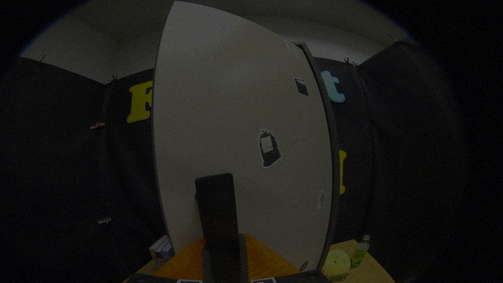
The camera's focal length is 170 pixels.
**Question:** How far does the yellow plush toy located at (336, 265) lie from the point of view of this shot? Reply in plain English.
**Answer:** About 393 mm.

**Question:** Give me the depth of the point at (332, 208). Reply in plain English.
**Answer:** The point at (332, 208) sits about 316 mm away.

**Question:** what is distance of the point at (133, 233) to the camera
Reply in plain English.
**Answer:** It's roughly 712 mm from the lens.

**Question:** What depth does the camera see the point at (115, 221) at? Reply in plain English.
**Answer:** That's 689 mm.

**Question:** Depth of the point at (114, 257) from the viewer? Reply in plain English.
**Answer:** 538 mm, roughly.

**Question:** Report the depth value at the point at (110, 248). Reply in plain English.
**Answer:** I'd estimate 548 mm.

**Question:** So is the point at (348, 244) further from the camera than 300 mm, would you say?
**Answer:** Yes.

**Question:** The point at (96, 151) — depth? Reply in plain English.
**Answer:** Approximately 718 mm.

